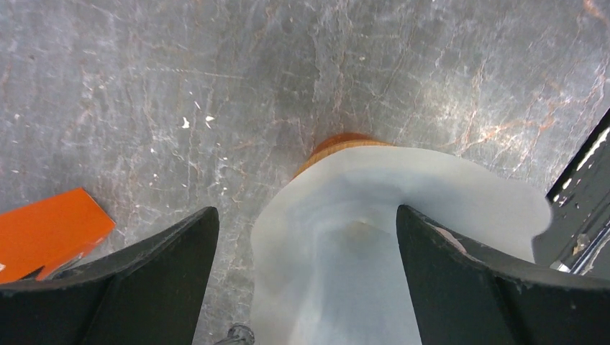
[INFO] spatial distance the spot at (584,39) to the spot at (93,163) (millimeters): 489
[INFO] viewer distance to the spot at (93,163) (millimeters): 325
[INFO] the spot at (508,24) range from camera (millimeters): 278
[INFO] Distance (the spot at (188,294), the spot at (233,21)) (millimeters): 259
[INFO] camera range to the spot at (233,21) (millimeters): 290
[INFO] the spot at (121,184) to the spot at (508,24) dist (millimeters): 409
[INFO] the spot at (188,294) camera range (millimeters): 112
